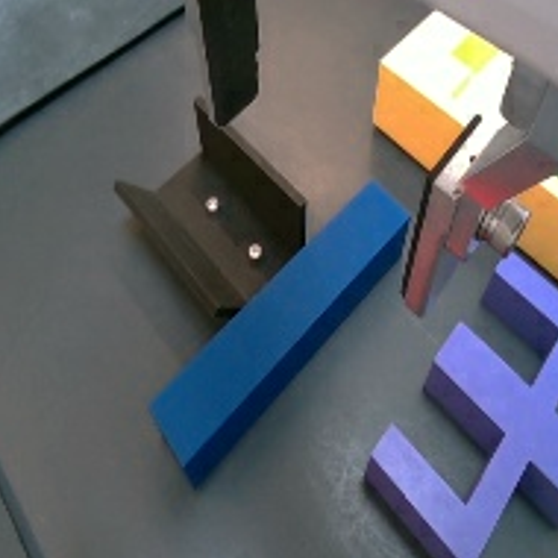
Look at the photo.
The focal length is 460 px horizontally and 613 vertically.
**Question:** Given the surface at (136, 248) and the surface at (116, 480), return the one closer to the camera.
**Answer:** the surface at (116, 480)

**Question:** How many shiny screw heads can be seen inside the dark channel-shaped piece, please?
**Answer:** Two screw heads

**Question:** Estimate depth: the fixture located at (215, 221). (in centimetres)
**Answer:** 36.5 centimeters

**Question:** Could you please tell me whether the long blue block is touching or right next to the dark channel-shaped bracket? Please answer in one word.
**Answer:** Yes

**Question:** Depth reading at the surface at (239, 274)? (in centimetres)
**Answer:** 34.4 centimeters

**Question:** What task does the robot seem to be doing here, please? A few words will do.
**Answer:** Manipulating blocks on a table

